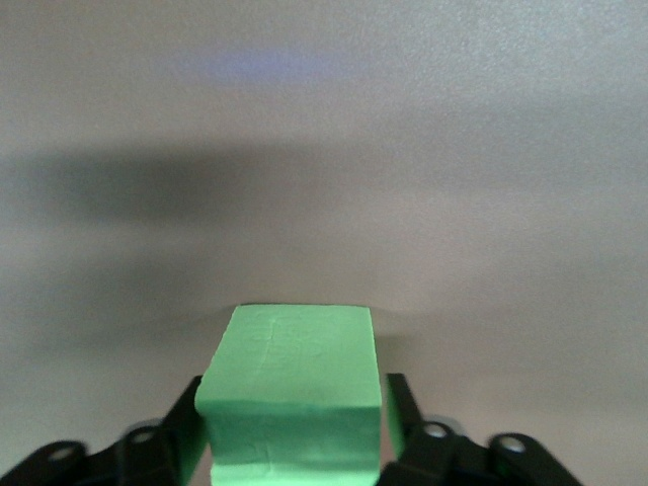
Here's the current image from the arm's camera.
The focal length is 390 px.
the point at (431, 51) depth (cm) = 13.6
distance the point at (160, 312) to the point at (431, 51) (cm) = 15.6
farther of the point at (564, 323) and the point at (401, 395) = point at (564, 323)
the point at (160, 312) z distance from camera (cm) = 17.9
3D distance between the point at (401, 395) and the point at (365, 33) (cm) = 12.6
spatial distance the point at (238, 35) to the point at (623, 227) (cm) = 16.4
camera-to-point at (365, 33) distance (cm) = 13.5
